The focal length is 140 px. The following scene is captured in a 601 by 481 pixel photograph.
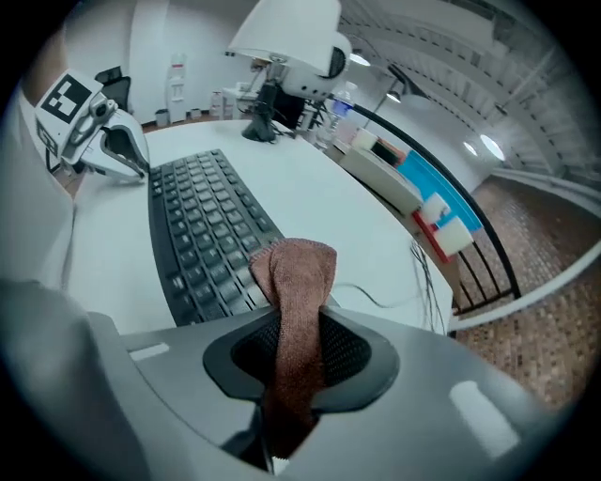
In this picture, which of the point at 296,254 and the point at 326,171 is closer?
the point at 296,254

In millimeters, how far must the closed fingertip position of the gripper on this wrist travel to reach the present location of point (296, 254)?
42

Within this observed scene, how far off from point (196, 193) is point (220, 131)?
0.960 ft

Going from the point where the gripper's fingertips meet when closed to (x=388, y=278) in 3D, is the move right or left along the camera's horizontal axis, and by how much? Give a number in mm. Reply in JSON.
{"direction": "right", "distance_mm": 140}

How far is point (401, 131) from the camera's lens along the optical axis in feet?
3.09

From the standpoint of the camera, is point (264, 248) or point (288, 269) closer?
point (288, 269)

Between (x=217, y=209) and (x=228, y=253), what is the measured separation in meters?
0.06

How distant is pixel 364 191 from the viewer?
0.33 meters

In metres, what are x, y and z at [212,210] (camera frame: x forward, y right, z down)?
(0.141, -0.098, -0.030)

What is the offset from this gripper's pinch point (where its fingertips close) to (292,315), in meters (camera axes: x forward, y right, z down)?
(-0.015, 0.001, 0.000)

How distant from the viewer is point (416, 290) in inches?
7.88

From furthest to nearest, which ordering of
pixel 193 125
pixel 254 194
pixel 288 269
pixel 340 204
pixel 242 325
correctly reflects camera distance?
pixel 193 125, pixel 340 204, pixel 254 194, pixel 288 269, pixel 242 325

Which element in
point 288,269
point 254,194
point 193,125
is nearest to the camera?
point 288,269

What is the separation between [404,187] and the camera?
1.000ft

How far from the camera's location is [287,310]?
93 millimetres

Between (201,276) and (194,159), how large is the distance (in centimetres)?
19.1

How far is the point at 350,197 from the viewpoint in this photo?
0.928ft

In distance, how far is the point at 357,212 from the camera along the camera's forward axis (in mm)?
259

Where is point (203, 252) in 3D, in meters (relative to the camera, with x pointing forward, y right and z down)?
(0.116, -0.090, 0.013)

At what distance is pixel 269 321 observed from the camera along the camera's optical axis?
0.251 ft

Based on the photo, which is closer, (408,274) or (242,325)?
(242,325)

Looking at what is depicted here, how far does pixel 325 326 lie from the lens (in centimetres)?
8.7

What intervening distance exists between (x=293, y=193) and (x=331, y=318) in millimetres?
194

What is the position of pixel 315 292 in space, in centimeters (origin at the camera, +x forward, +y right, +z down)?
(10.3, 1.1, 4.1)

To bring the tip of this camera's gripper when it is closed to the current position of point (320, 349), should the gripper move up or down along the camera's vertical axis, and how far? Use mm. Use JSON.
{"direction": "down", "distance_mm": 26}

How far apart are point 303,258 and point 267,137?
0.33m

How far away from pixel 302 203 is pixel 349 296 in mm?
151
